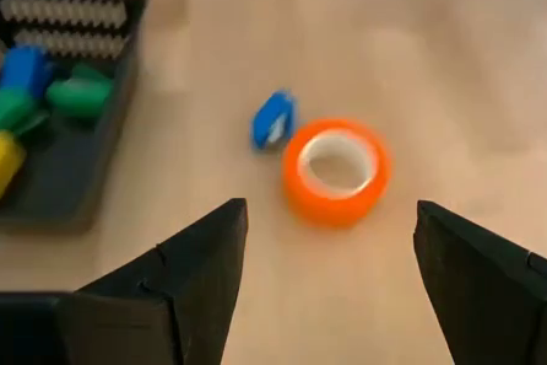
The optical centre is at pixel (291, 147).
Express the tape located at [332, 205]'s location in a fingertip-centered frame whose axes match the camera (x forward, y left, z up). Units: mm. (111, -13, -13)
